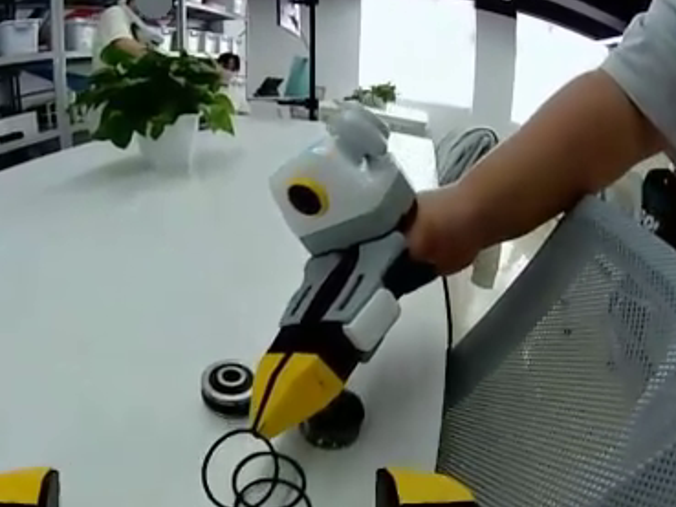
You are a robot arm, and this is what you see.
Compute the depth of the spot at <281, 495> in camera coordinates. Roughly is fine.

In this image, the depth of the spot at <281, 495> is roughly 0.19 m.

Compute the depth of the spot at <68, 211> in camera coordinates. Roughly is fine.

In this image, the depth of the spot at <68, 211> is roughly 0.55 m.

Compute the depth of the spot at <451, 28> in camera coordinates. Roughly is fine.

In this image, the depth of the spot at <451, 28> is roughly 4.61 m.

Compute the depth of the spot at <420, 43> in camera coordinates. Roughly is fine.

In this image, the depth of the spot at <420, 43> is roughly 4.76 m.

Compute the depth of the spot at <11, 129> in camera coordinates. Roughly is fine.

In this image, the depth of the spot at <11, 129> is roughly 1.73 m.

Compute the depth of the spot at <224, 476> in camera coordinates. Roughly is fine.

In this image, the depth of the spot at <224, 476> is roughly 0.19 m.

